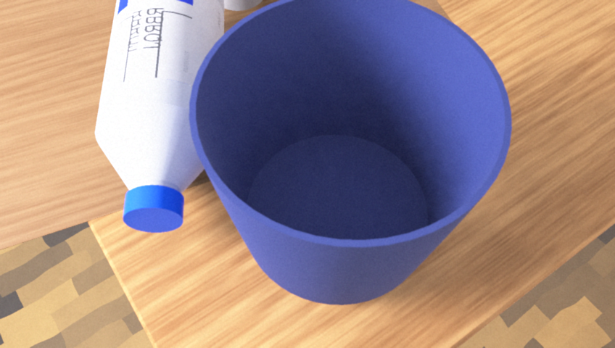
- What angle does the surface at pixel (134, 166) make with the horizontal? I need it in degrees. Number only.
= 42
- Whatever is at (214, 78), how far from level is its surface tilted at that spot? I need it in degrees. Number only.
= 85
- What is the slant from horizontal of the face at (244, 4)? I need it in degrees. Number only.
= 86
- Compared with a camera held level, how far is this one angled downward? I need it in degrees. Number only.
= 60
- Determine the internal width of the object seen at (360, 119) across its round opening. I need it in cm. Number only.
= 13
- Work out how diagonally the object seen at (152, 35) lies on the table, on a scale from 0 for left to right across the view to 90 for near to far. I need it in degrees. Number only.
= 86
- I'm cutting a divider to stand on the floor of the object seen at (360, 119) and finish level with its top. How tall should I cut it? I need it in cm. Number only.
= 10
